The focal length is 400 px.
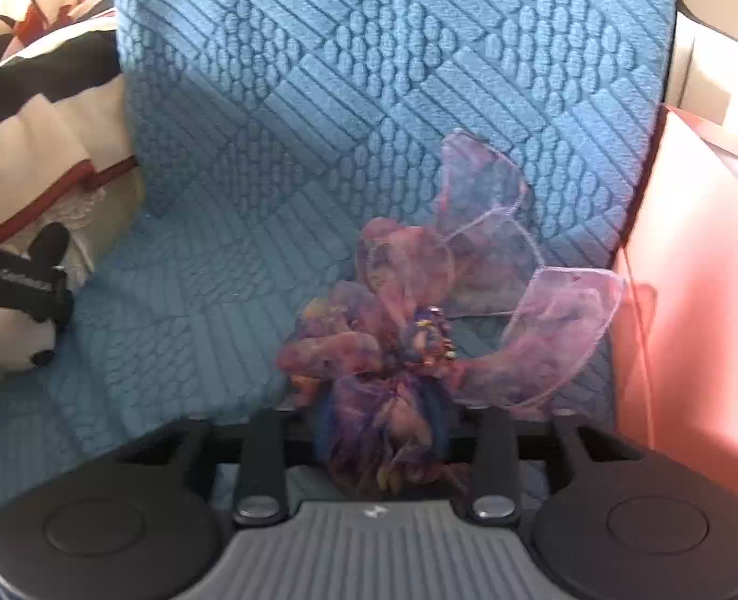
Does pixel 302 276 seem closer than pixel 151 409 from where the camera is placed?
No

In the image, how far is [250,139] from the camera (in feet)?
0.769

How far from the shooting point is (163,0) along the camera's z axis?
7.24 inches

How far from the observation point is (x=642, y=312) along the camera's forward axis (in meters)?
0.155

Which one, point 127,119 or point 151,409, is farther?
point 127,119

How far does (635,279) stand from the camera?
172 mm

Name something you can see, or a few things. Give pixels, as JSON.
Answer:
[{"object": "pink cushion", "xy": [723, 285]}, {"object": "purple organza bow", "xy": [425, 312]}]

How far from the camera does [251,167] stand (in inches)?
9.54

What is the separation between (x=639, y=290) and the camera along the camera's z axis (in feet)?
0.542

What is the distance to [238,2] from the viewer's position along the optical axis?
18.2 centimetres

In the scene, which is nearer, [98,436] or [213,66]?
[98,436]

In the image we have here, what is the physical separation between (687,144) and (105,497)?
0.744 feet

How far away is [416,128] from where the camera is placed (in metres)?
0.204

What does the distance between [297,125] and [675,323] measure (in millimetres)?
224

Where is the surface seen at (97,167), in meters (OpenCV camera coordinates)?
(-0.202, -0.096, 0.234)

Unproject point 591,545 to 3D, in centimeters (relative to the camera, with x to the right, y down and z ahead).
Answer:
(3.2, 3.5, 4.3)

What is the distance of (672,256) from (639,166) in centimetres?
6.0

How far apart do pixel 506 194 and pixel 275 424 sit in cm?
16.8
